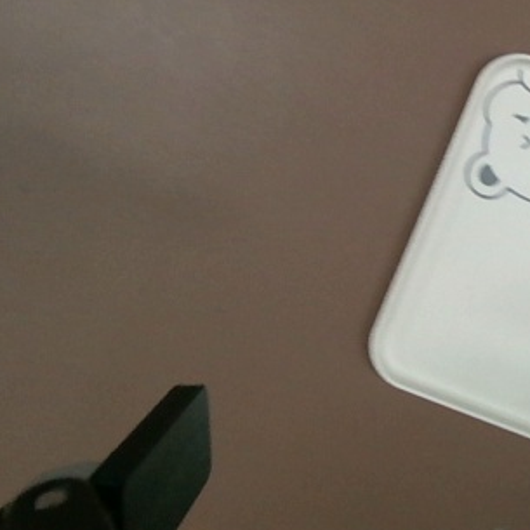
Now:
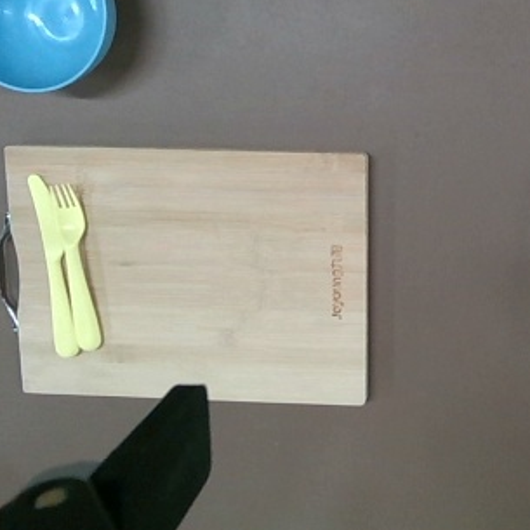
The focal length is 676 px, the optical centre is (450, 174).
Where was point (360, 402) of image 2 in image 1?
out of view
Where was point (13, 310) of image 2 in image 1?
out of view
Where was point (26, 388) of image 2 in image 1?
out of view
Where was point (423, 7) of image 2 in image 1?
[77, 43]
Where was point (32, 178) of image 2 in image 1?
out of view
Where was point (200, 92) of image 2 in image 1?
out of view
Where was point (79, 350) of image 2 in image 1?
out of view
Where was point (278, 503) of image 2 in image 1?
out of view
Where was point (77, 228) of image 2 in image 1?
out of view
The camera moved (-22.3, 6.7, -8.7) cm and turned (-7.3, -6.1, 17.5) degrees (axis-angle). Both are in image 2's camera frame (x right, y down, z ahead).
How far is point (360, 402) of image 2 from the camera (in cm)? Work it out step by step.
Match in image 1: out of view, so can't triangulate
Depth by eye ≈ 63.4 cm
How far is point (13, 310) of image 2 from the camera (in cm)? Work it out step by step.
Match in image 1: out of view, so can't triangulate
Depth by eye ≈ 63.2 cm
